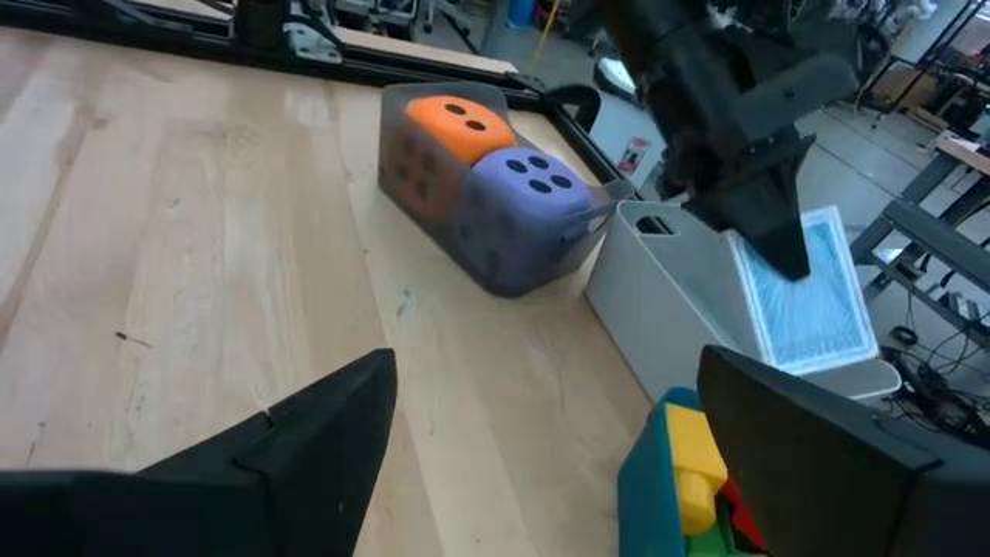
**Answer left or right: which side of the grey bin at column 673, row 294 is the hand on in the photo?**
left

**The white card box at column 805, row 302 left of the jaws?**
Nope.

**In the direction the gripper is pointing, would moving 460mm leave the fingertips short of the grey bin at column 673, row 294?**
Nope.

